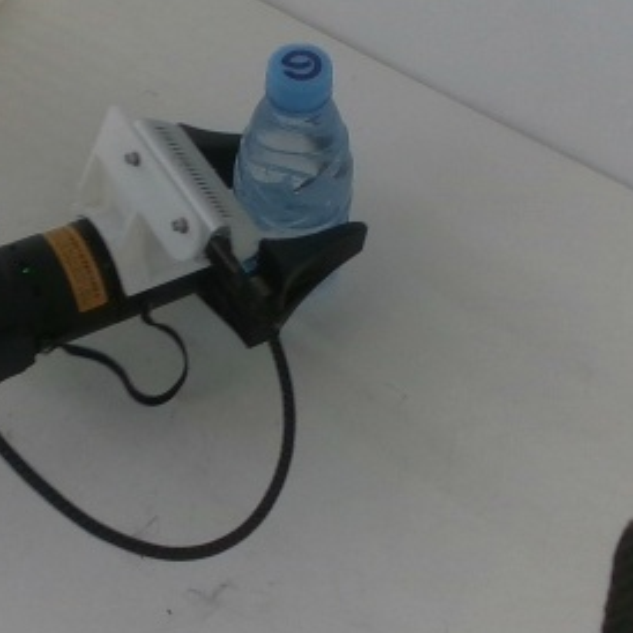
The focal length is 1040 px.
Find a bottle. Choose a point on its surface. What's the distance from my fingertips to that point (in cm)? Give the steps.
Where the fingertips would meet: pixel (286, 597), depth ≈ 11.9 cm
Bottle: pixel (294, 155), depth ≈ 52.5 cm
Ahead = object depth - fingertip depth = 52.5 - 11.9 = 40.6 cm
Right of the fingertips ≈ 2.7 cm
Down from the fingertips ≈ -11.4 cm
Straight-line distance = sqrt(ahead^2 + right^2 + down^2) = sqrt(40.6^2 + 2.7^2 + (-11.4)^2) = 42.3 cm
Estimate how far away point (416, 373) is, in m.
0.615
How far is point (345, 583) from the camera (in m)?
0.546
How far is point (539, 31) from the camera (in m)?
0.652
